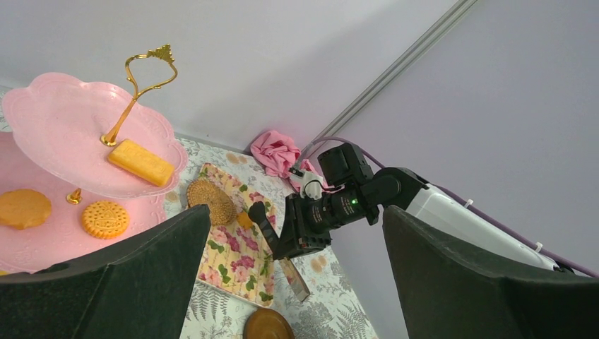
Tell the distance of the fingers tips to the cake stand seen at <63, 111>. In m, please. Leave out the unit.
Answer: 0.270
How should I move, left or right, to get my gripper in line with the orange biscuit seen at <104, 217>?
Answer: left
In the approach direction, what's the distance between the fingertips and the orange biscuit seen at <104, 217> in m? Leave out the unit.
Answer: 0.099
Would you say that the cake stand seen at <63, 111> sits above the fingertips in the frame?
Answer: yes
